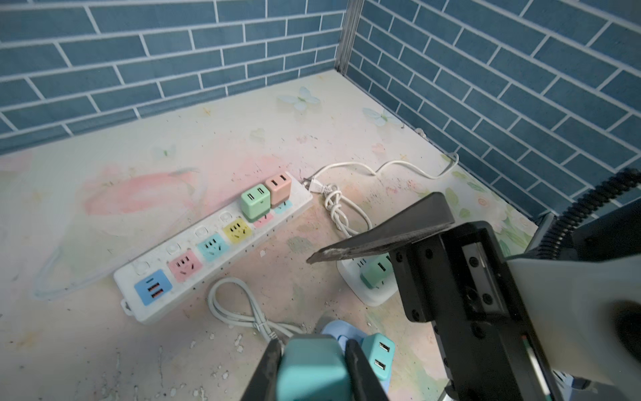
what is distance of the teal plug near 312,373 to the camera
Estimated at 70 millimetres.
what is distance of the point at 384,283 to the camera
Estimated at 341 millimetres.
what is distance of the white power strip near 214,244 to the camera
Estimated at 331 millimetres.
what is distance of the pinkish plug near 279,187 to the camera
Estimated at 350 millimetres.
what is distance of the green plug near 255,201 to the camera
Estimated at 331 millimetres.
what is distance of the point at 466,146 to the camera
Estimated at 623 millimetres.
